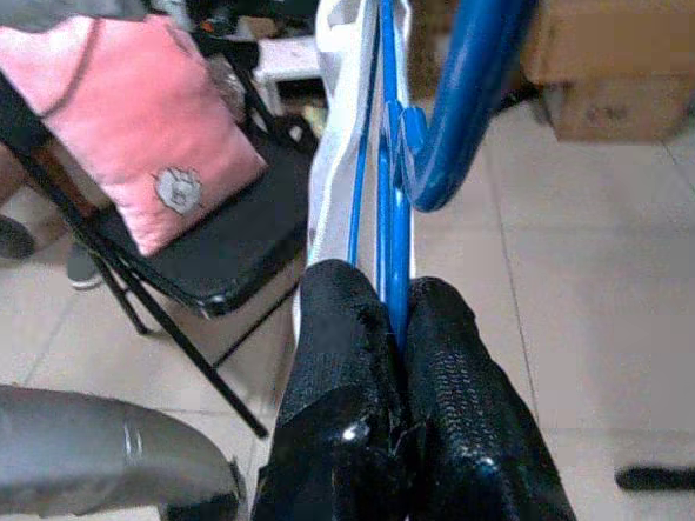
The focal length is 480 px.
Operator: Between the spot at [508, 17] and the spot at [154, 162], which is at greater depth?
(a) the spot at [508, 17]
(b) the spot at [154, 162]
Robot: (b)
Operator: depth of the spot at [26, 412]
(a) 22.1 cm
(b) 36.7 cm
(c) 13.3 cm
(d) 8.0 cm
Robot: (b)
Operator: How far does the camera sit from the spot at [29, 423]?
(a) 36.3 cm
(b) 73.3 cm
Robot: (a)
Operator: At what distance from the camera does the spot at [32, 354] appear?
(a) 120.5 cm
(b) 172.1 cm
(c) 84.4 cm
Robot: (a)
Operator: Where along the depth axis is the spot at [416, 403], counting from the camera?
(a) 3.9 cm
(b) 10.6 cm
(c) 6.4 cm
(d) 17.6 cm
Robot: (c)
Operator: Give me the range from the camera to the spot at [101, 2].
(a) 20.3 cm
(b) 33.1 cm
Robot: (b)
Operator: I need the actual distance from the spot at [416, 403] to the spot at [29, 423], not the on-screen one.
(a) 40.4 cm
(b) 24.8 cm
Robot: (a)
